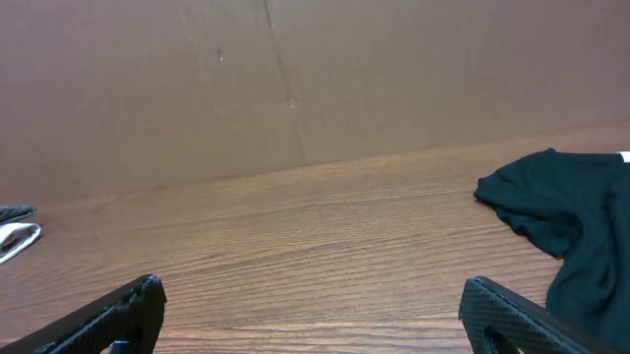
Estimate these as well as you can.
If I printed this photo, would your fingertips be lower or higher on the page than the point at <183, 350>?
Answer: Higher
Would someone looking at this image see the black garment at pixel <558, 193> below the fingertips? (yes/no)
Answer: No
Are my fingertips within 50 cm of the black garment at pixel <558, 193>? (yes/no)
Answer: Yes
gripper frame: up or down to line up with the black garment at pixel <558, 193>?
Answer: Down
